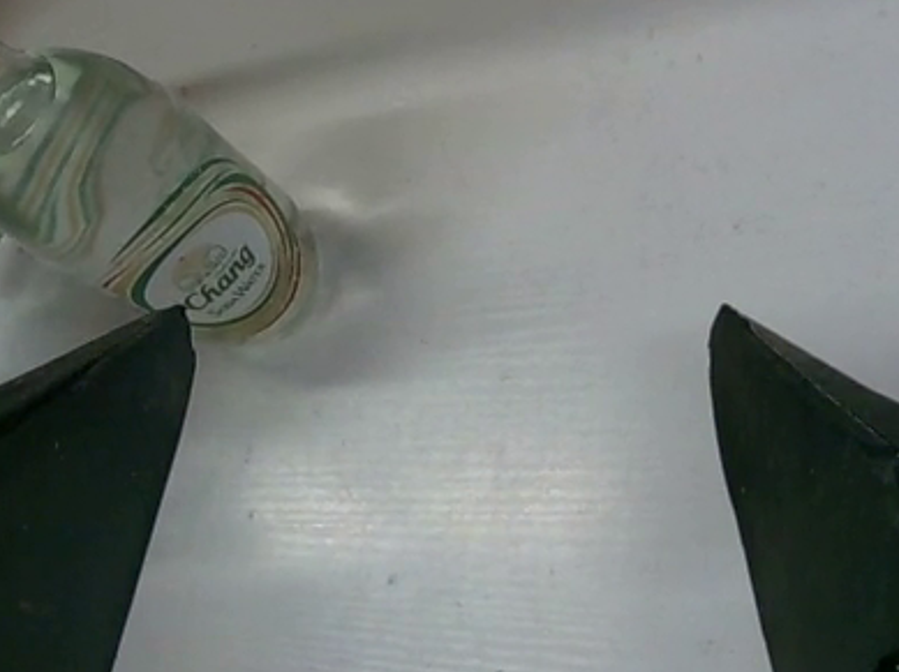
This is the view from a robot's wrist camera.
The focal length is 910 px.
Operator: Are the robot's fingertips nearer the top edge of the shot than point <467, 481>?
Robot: Yes
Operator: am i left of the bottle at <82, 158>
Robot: No
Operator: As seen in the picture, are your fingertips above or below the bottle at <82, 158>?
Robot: Below
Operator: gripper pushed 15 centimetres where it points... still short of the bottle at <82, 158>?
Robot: No
